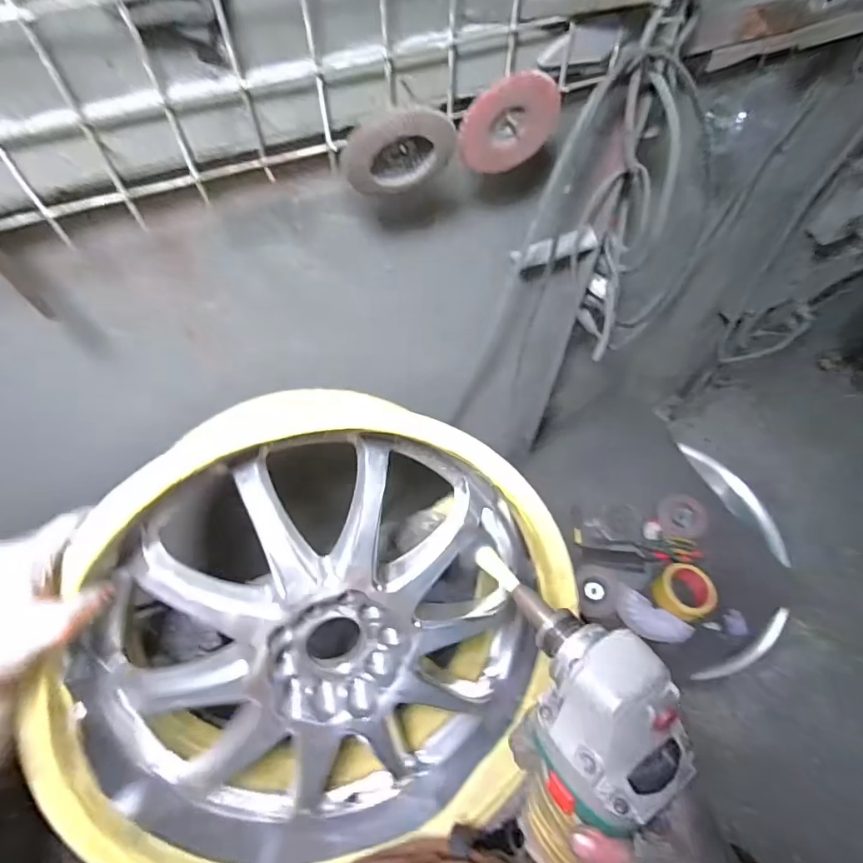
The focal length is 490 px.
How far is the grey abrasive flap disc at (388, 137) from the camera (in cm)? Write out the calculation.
Edges: (342, 150), (454, 150)
Real span ≈ 9.3 cm
Span in pixels = 454 − 342 = 112 px
Depth = focal length × real span / span in pixels = 490 × 9.3 / 112 = 40.7 cm
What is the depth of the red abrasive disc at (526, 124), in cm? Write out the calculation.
Edges: (509, 75), (509, 171)
Real span ≈ 8.5 cm
Span in pixels = 171 − 75 = 96 px
Depth = focal length × real span / span in pixels = 490 × 8.5 / 96 = 43.4 cm
